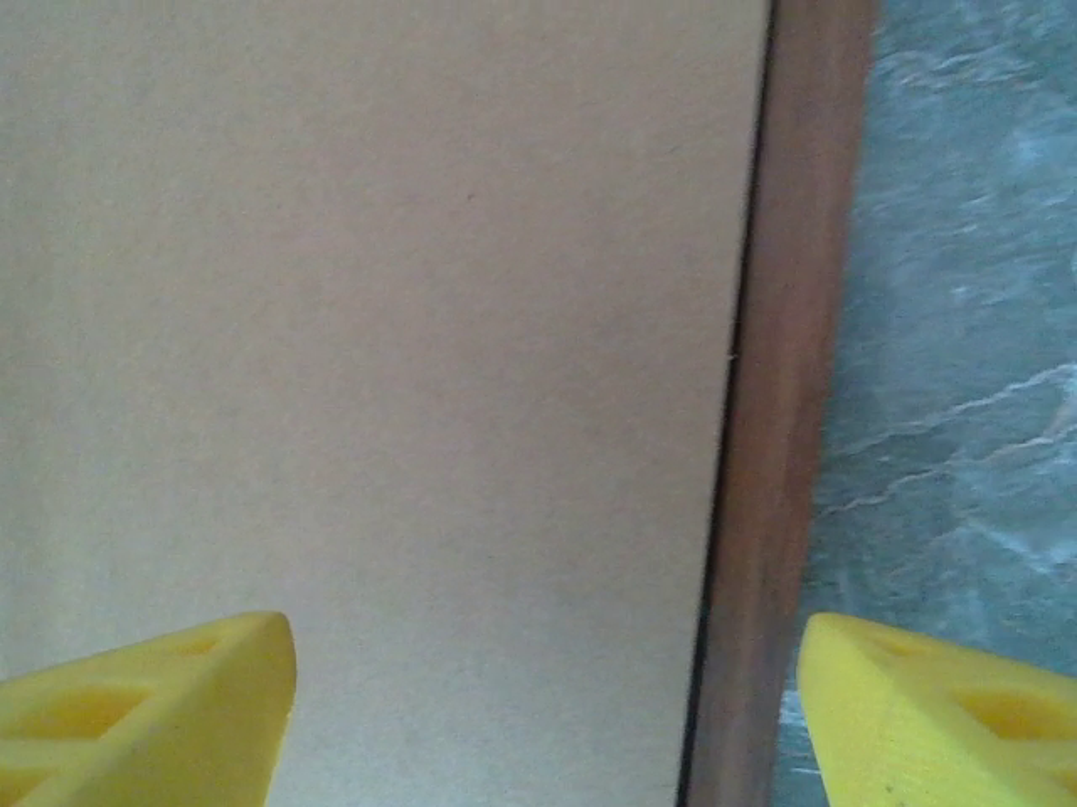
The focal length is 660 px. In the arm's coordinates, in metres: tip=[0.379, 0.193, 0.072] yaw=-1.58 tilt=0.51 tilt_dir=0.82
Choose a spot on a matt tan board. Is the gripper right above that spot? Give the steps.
Matt tan board: pixel (367, 278)
Where the gripper would land: (631, 544)
Gap right in the image ≈ -0.062 m
Gap up in the image ≈ 0.054 m
Image right, in the arm's axes = (cos(yaw), sin(yaw)) = (cos(-1.58), sin(-1.58)) = (-0.009, -1.000)
Image up, in the arm's axes = (-sin(yaw), cos(yaw)) = (1.000, -0.009)
Move = gap right * image right + gap up * image up = -0.062 * (-0.009, -1.000) + 0.054 * (1.000, -0.009) = (0.055, 0.062) m
New position = tip + move = (0.379, 0.193) + (0.055, 0.062) = (0.434, 0.255) m
Length of the move = sqrt(0.055^2 + 0.062^2) = 0.083 m
Lined up (within 0.02 m)? 0.083 >= 0.02, so no
